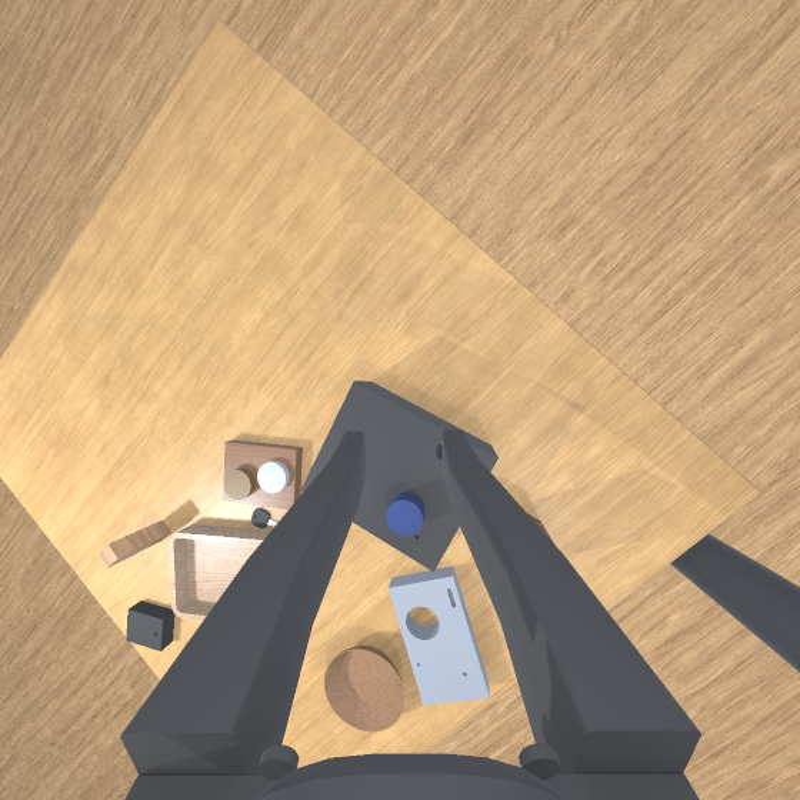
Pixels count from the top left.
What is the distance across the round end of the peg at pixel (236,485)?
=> 0.039 m
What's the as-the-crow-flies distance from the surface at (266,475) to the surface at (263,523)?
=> 0.079 m
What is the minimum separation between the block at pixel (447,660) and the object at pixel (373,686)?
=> 0.016 m
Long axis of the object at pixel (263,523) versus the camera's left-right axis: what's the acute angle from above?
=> 20 degrees
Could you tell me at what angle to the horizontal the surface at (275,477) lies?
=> 0 degrees
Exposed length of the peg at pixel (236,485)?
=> 0.010 m
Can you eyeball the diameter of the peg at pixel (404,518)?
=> 0.035 m
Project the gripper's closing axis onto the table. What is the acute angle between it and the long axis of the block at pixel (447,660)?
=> 74 degrees
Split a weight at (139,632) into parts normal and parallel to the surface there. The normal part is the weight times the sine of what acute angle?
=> 90 degrees
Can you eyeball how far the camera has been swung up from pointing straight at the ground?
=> 11 degrees
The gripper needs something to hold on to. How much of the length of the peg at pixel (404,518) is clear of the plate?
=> 0.023 m
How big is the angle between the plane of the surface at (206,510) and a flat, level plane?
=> 0 degrees
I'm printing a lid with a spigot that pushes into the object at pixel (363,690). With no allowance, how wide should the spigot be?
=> 0.100 m
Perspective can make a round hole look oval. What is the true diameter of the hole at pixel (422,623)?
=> 0.040 m
